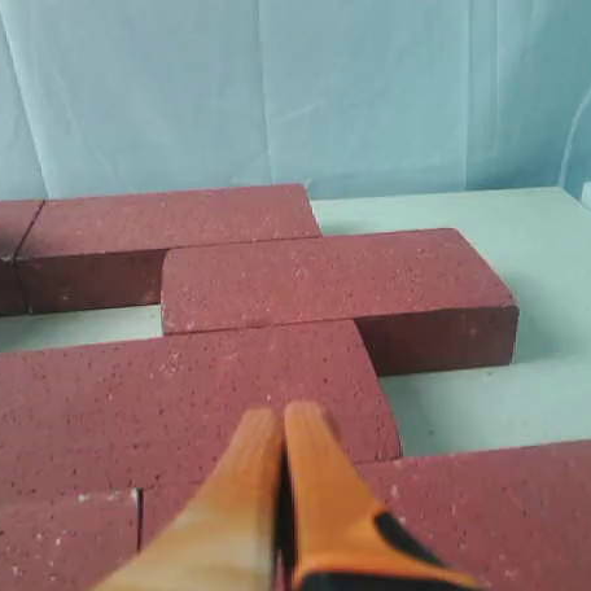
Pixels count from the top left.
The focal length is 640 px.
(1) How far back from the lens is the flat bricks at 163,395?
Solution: 346 mm.
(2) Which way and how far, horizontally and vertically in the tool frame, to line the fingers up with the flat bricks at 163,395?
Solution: 65 mm to the left, then 106 mm down.
